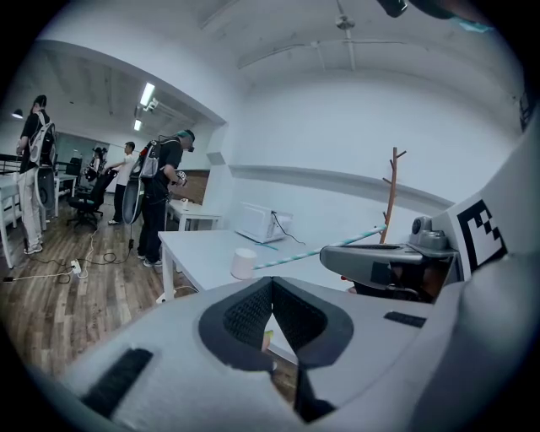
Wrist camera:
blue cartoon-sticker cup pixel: blue cartoon-sticker cup not visible
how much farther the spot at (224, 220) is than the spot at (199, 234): 1.16 m
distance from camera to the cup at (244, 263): 0.41 m
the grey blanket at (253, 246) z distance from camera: not in view
